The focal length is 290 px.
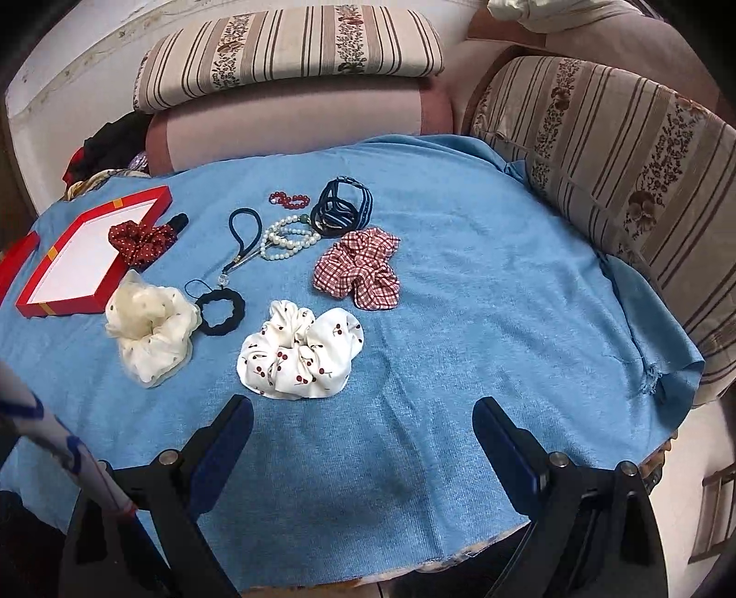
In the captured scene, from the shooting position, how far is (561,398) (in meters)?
0.178

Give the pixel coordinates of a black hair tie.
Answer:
(220, 313)

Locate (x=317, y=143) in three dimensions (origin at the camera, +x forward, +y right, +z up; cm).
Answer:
(58.1, -11.4, 36.2)

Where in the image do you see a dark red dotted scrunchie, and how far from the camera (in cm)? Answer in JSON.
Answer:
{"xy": [141, 238], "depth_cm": 27.3}

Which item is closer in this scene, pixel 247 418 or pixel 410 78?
pixel 247 418

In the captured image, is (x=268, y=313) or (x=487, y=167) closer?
(x=268, y=313)

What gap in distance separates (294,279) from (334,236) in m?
0.081

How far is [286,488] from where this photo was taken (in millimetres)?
146

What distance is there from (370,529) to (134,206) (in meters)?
0.576

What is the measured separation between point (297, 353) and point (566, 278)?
303mm

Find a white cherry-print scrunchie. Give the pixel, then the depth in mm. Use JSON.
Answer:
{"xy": [301, 353], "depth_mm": 175}

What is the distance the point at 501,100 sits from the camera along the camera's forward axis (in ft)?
1.563

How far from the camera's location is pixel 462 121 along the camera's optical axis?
0.596 metres

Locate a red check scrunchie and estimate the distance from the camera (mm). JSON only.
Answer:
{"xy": [359, 269], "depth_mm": 236}

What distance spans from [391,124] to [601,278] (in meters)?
0.542

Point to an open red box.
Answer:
[85, 262]

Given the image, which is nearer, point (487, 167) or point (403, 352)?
point (403, 352)

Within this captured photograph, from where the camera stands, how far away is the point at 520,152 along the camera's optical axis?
0.469 meters

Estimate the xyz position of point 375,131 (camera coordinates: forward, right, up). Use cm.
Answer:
(58.5, 1.9, 39.3)

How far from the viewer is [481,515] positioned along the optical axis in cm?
13.3

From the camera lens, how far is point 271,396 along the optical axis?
18.6cm

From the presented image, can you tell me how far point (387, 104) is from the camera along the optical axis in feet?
1.798

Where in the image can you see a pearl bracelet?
(287, 238)
